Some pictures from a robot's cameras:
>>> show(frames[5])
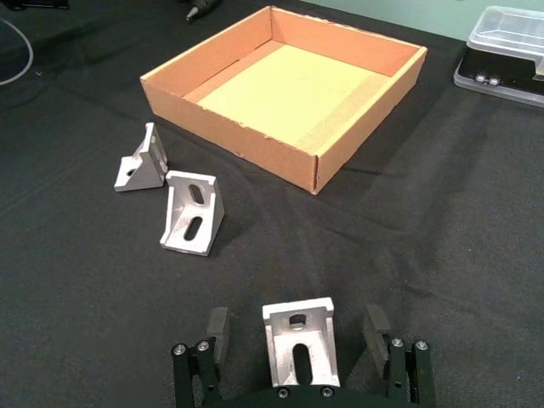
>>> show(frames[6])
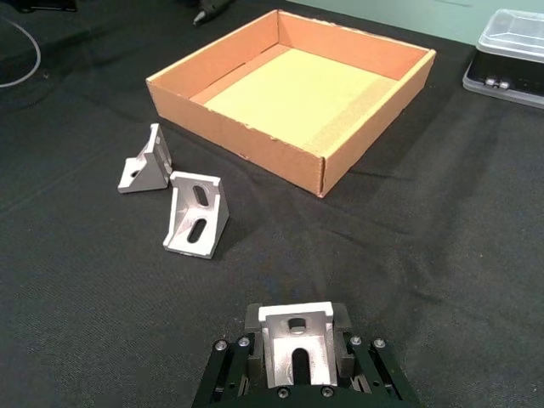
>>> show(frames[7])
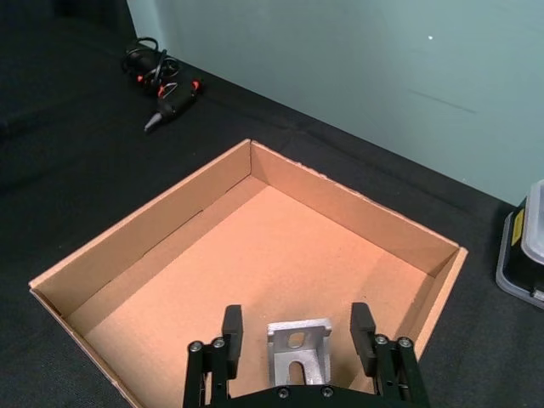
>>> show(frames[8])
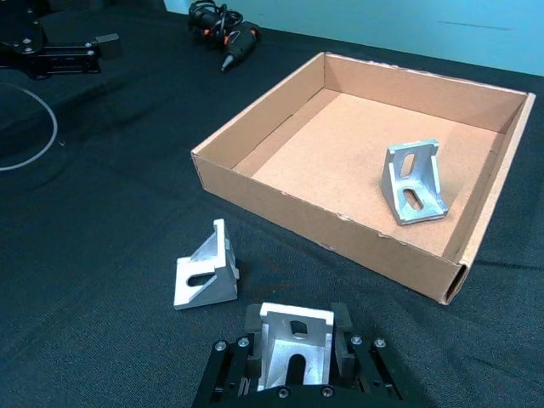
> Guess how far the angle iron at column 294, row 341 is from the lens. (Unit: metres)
0.161 m
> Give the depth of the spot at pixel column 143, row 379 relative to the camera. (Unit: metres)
0.183 m
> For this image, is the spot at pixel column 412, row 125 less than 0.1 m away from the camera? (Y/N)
N
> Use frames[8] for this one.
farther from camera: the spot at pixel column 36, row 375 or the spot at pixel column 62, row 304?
The spot at pixel column 62, row 304
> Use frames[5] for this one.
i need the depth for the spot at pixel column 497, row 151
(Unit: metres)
0.293 m
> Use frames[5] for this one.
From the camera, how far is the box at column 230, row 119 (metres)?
0.269 m
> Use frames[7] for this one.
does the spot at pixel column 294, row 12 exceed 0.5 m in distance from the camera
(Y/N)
Y
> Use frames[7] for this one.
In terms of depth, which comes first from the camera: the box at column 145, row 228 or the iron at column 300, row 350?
The iron
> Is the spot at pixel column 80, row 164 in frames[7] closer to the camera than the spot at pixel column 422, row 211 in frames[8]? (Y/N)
N
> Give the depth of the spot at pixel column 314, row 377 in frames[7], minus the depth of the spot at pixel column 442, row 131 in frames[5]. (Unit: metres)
-0.116 m
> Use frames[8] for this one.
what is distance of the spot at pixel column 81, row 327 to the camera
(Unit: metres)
0.207 m
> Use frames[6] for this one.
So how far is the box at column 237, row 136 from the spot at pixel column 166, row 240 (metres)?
0.104 m
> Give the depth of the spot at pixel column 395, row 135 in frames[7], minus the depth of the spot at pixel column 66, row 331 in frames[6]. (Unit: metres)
0.463 m
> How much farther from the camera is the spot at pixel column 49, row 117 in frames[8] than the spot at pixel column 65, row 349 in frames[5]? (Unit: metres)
0.193 m
